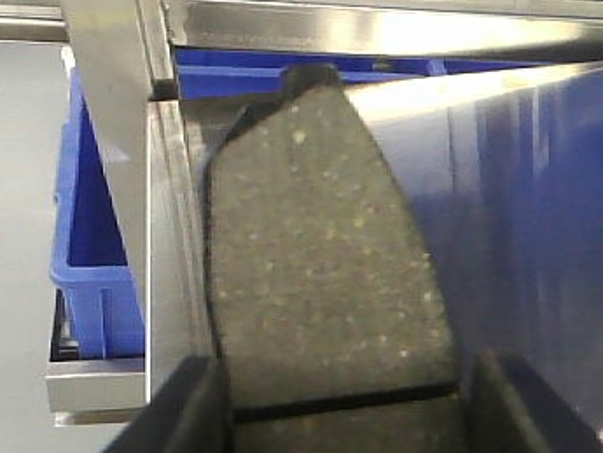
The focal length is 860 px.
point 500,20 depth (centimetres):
62
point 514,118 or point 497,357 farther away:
point 514,118
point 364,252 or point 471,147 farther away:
point 471,147
